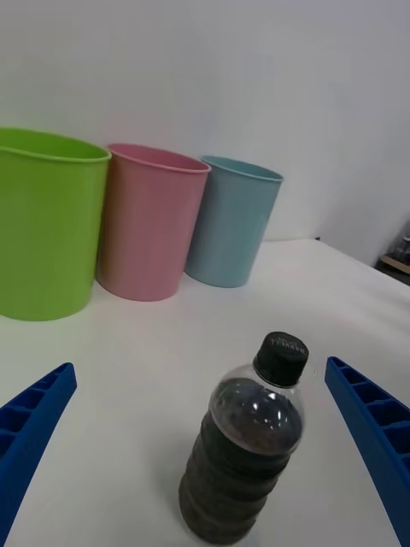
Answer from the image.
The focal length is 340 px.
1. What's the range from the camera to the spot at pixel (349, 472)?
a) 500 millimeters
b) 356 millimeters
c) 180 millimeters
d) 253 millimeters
b
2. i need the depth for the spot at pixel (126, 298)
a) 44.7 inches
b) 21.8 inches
b
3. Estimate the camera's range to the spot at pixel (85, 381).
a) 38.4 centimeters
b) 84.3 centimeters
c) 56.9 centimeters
a
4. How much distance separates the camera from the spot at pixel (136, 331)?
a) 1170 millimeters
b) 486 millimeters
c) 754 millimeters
b
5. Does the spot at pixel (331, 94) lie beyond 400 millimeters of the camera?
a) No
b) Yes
b
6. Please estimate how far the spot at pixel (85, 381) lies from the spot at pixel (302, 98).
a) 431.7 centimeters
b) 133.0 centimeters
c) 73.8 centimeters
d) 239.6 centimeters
c
